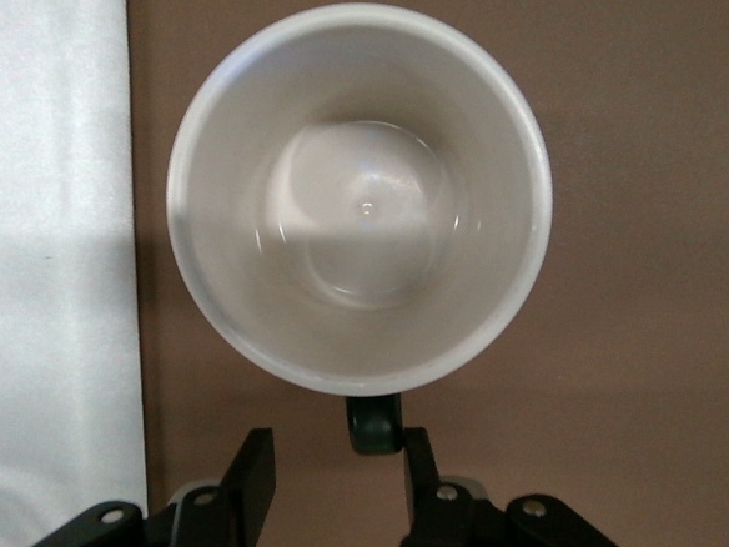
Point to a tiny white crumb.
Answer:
I can't find the tiny white crumb in this picture.
Point to the small black handle, then give the depth in centimeters.
Answer:
(373, 425), 15.4 cm
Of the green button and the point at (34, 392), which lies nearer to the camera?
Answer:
I can't spot any green button.
I need the actual distance from the point at (342, 520) to the point at (54, 204), not the on-screen one.
Answer:
My estimate is 19.1 cm.
Is the point at (690, 370) less than 34 cm away from where the picture was taken?
Answer:
Yes
